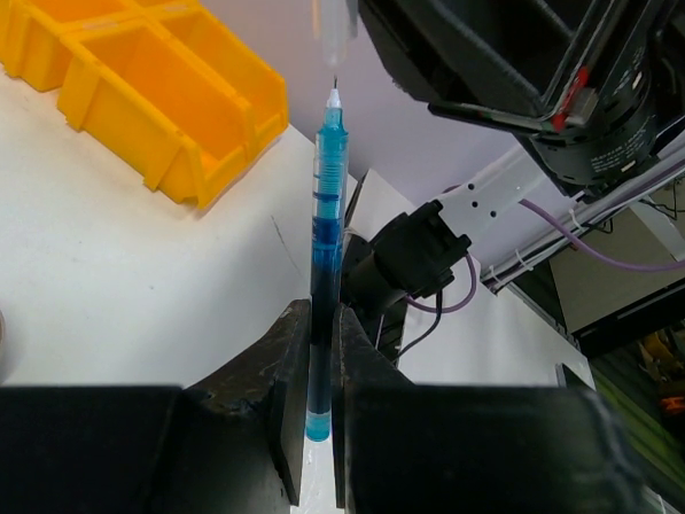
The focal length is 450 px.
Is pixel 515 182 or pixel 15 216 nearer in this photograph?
pixel 15 216

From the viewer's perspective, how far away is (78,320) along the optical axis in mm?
332

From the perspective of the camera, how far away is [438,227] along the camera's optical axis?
17.93 inches

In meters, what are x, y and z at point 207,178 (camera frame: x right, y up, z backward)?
(-0.132, 0.076, -0.439)

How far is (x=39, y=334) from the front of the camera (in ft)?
1.015

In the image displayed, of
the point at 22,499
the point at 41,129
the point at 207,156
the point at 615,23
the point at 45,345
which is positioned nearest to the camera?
the point at 22,499

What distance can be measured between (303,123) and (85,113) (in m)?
0.374

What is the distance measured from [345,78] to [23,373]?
1.866 feet

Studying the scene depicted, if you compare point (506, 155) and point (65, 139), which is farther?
point (506, 155)

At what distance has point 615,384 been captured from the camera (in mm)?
3439

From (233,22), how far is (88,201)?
16.06 inches

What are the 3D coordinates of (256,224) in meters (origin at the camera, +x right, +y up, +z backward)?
(-0.099, 0.038, -0.521)

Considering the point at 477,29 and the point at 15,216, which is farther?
the point at 15,216

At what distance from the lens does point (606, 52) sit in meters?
0.146

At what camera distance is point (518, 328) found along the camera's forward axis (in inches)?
31.86

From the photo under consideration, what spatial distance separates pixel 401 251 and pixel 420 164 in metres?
0.330

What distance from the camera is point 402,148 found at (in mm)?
737

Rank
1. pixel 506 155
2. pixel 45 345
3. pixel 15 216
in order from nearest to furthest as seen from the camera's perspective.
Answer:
pixel 45 345
pixel 15 216
pixel 506 155

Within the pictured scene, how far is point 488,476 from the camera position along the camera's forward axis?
0.030 m

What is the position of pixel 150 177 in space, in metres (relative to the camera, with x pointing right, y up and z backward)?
(-0.187, 0.078, -0.439)

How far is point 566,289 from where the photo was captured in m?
3.716

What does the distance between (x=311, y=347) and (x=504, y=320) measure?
2.385 feet

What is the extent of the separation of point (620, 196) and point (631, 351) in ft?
14.109
